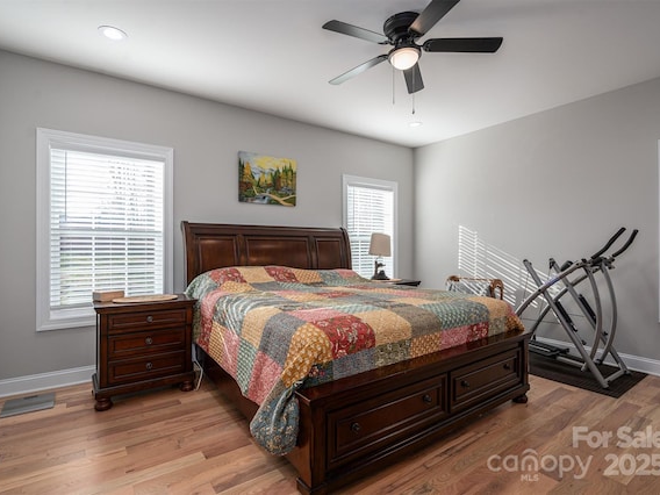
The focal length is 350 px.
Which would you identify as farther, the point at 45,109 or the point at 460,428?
the point at 45,109

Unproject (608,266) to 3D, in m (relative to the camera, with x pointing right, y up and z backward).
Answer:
(2.59, -0.18, -3.34)

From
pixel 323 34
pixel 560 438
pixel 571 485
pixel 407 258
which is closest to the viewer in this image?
pixel 571 485

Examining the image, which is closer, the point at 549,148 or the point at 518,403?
the point at 518,403

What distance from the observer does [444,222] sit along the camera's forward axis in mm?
5304

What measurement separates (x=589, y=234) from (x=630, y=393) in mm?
1650

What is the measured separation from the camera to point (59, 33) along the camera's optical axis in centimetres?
257

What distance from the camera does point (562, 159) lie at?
13.3 feet

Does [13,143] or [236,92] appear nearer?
[13,143]

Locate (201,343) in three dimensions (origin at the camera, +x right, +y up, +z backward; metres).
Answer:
(-1.08, -0.80, -2.90)

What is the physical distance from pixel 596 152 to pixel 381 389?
3.67 m

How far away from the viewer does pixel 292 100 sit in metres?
3.81

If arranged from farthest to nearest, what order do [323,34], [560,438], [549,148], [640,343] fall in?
[549,148] → [640,343] → [323,34] → [560,438]

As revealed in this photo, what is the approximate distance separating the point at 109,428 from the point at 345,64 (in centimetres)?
333

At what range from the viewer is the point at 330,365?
1.74 m

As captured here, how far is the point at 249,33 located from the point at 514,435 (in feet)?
10.9

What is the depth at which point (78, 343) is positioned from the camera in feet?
10.0

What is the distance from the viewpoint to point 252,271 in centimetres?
341

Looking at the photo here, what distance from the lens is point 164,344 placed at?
2823mm

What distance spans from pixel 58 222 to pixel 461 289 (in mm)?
4432

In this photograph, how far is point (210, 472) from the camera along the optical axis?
184cm

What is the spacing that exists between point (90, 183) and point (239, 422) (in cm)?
250

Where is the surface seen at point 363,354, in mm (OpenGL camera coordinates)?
(171, -563, -1841)
